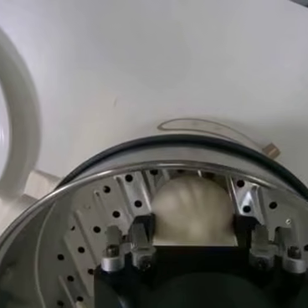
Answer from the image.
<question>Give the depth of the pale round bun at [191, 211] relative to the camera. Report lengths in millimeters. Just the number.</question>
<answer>223</answer>
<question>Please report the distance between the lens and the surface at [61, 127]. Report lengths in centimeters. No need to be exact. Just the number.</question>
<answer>39</answer>
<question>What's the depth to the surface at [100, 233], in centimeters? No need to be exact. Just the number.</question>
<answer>26</answer>
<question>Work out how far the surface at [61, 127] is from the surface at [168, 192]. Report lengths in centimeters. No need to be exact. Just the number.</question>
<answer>22</answer>
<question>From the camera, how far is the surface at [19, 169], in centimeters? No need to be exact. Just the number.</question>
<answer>42</answer>
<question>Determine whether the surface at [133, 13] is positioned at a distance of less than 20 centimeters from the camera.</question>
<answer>no</answer>
